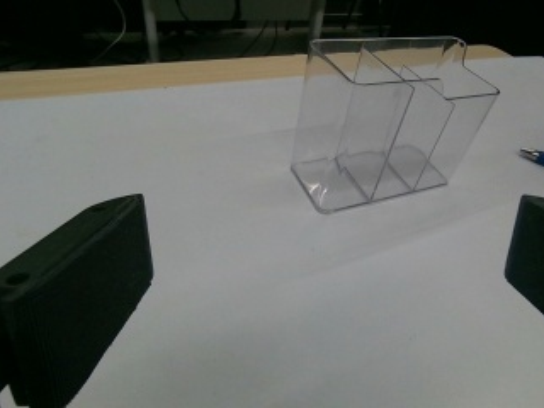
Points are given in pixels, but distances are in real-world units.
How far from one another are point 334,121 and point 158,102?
0.20m

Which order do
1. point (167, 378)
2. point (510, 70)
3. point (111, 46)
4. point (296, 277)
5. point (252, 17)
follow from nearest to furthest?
point (167, 378)
point (296, 277)
point (510, 70)
point (252, 17)
point (111, 46)

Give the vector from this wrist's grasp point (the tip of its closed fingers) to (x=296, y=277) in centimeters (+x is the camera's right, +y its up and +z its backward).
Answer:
(-0.4, -4.3, -11.3)

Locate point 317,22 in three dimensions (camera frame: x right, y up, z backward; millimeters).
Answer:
(197, 784, -1580)

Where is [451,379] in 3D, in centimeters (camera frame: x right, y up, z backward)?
(9.4, -9.2, -18.4)

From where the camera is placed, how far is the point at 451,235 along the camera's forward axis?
0.846 ft

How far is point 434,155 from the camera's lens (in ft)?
0.86

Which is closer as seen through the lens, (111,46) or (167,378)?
(167,378)

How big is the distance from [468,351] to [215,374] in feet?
0.45

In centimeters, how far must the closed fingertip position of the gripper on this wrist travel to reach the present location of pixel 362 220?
15.9

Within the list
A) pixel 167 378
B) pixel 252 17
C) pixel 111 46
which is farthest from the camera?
pixel 111 46

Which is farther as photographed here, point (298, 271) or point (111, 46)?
point (111, 46)

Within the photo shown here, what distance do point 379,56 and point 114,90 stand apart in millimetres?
273

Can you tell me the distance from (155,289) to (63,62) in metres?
1.50

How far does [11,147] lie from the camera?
28.7cm

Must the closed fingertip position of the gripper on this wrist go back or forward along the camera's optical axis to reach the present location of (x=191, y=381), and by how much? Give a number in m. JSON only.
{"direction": "forward", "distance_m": 0.067}

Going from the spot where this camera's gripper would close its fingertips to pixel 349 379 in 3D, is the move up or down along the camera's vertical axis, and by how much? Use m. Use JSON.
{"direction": "down", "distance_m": 0.086}

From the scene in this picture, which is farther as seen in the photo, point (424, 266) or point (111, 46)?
point (111, 46)

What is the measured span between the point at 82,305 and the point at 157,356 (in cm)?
13.2

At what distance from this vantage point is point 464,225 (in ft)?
0.87

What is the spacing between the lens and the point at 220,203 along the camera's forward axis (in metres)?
0.26

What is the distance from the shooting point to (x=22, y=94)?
14.62 inches

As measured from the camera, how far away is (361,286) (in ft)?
0.73

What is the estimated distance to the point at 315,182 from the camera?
0.855ft

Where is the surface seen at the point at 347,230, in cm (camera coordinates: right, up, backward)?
(5.3, -1.8, -25.4)

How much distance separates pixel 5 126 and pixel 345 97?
0.877 feet

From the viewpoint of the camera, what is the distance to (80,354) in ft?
0.22
